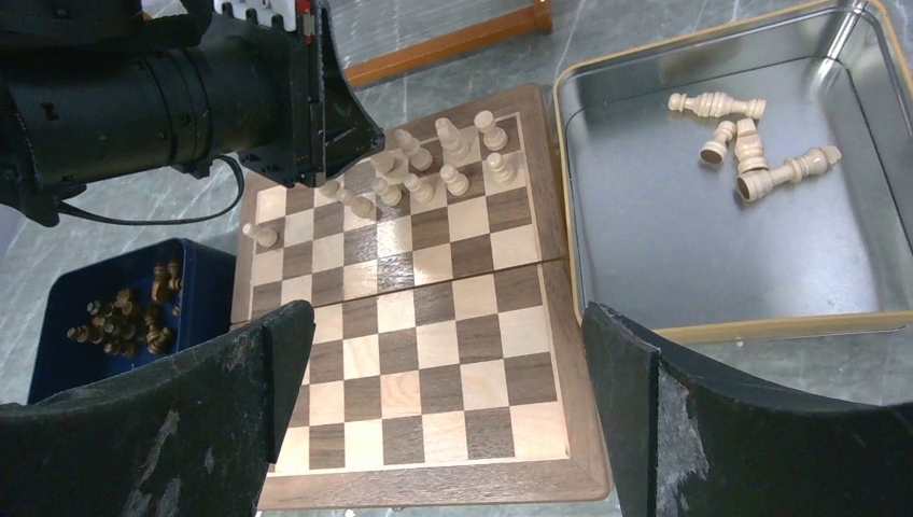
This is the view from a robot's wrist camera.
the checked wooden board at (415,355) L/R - Left.
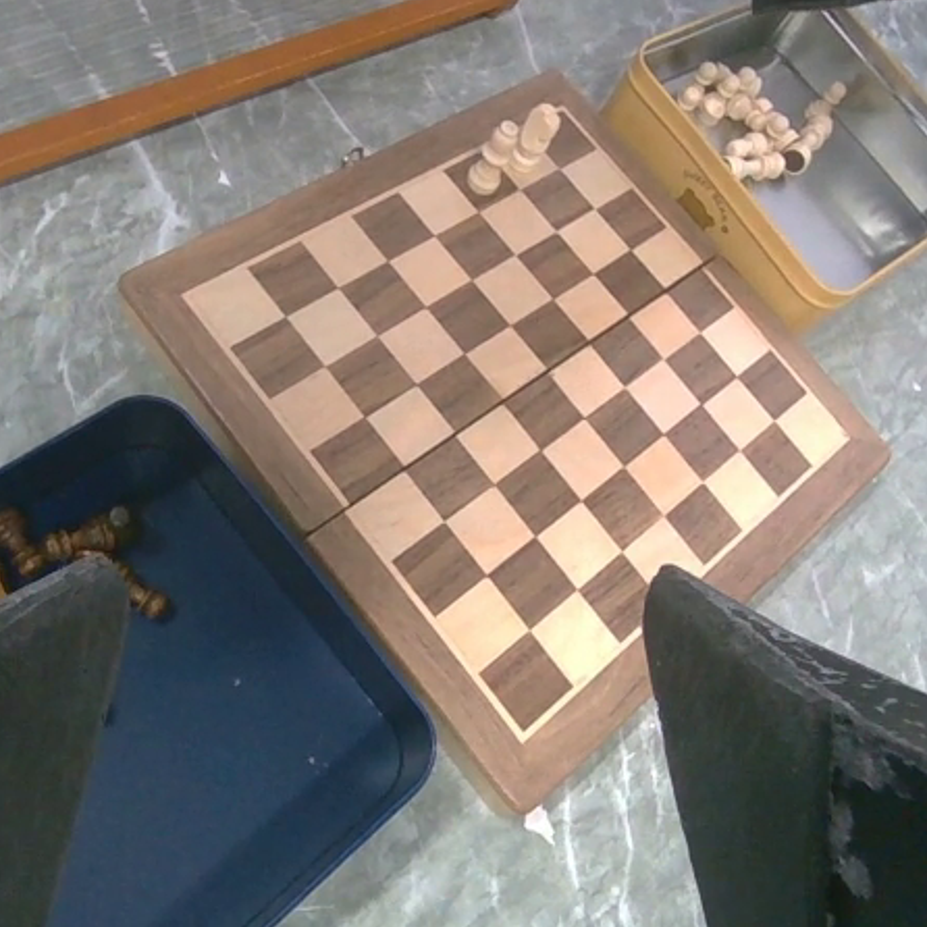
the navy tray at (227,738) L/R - Left.
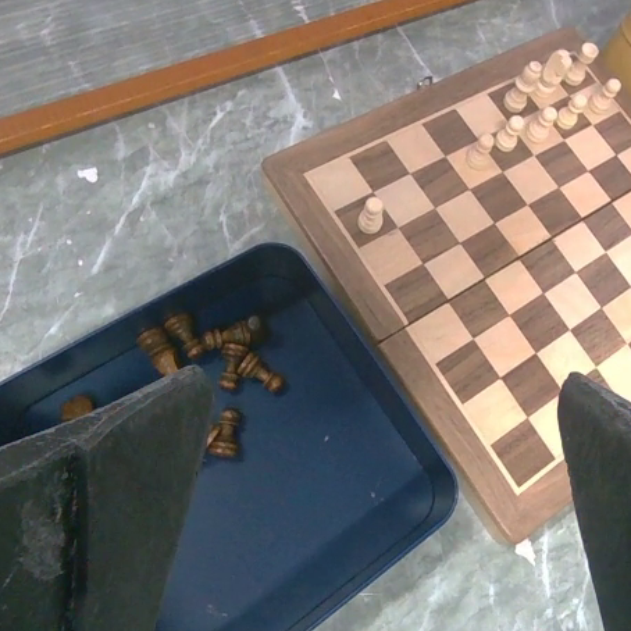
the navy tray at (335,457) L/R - Left.
